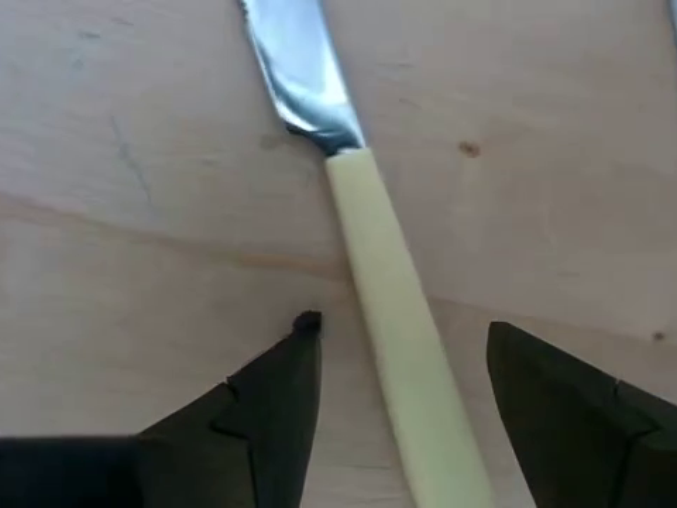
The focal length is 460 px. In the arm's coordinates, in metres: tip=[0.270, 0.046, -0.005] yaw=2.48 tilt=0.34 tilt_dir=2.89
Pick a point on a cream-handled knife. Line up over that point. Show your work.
Cream-handled knife: at (388, 305)
Spot straight below the gripper: (399, 338)
Offset right in the image ≈ -0.003 m
Offset up in the image ≈ 0.009 m
Image right, in the arm's axes = (cos(yaw), sin(yaw)) = (cos(2.48), sin(2.48)) = (-0.789, 0.614)
Image up, in the arm's axes = (-sin(yaw), cos(yaw)) = (-0.614, -0.789)
Move = offset right × image right + offset up × image up = -0.003 × (-0.789, 0.614) + 0.009 × (-0.614, -0.789) = (-0.003, -0.009) m
Goal = tip + move = (0.270, 0.046) + (-0.003, -0.009) = (0.267, 0.037) m
Length of the move = √((-0.003)² + (-0.009)²) = 0.009 m
Lined up to begin with (within 0.02 m)? 0.009 < 0.02, so yes
